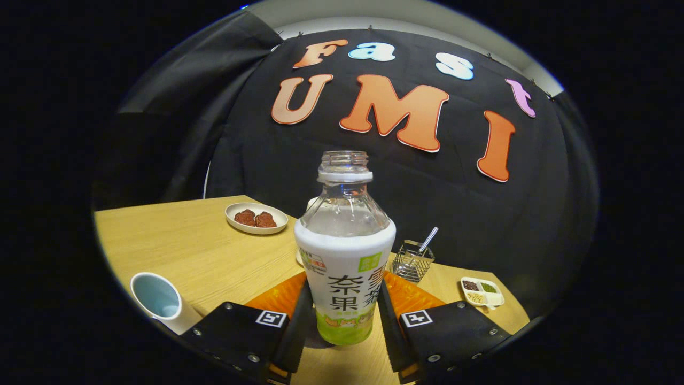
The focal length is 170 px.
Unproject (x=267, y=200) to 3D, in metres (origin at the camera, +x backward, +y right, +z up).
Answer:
(-0.708, -0.342, -0.004)

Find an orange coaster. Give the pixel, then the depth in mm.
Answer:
(278, 294), 96 mm

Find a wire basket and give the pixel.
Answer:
[412,260]

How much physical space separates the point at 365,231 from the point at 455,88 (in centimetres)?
71.9

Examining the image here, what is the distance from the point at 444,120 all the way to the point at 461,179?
23.0 cm

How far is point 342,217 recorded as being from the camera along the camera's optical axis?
0.285 ft

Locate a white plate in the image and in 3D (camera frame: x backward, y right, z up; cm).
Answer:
(255, 218), at (-47.4, -27.3, -6.5)

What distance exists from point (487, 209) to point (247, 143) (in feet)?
3.51

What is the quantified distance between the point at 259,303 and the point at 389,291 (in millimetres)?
88

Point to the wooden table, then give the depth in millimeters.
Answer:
(203, 251), 261 millimeters

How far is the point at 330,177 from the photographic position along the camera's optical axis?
8.8cm

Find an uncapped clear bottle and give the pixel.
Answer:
(344, 256)

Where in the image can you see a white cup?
(157, 299)

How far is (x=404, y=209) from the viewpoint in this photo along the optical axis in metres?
0.53

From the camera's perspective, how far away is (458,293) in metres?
0.32

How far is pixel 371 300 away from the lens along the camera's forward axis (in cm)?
10.2

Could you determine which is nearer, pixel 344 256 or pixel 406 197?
pixel 344 256

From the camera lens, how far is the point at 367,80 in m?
0.52

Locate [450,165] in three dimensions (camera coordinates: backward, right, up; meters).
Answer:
(-0.468, 0.323, 0.121)

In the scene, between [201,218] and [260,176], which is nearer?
[201,218]

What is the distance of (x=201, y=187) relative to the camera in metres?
0.81

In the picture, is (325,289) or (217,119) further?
(217,119)

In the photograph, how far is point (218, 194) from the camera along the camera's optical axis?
2.720 ft
